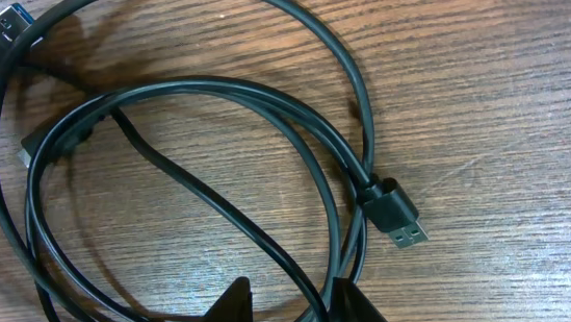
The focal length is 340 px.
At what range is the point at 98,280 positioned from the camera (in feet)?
0.48

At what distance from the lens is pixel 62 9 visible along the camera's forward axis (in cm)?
11.5

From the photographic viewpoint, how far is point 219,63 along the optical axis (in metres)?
0.12

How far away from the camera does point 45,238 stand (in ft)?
0.46

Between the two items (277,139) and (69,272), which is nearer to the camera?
(277,139)

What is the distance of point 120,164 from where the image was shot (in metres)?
0.13

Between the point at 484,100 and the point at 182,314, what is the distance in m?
0.14

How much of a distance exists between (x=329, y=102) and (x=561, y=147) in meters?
0.08

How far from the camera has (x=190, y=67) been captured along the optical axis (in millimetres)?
121

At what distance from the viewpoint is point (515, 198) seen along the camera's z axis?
116 mm

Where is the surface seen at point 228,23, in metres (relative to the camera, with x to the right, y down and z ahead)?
(-0.019, -0.047, 0.116)

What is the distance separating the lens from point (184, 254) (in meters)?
0.14

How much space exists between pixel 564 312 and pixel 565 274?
16 mm

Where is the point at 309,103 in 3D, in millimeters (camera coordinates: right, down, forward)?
(8, -20, 118)

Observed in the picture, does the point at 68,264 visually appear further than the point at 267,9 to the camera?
Yes

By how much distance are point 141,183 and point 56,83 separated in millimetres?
48

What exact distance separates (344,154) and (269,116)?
2.9 cm

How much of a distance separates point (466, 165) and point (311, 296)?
0.241ft

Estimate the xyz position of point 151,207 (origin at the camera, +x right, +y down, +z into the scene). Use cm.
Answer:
(-5.4, 1.9, 13.6)

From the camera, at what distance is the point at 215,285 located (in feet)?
0.46
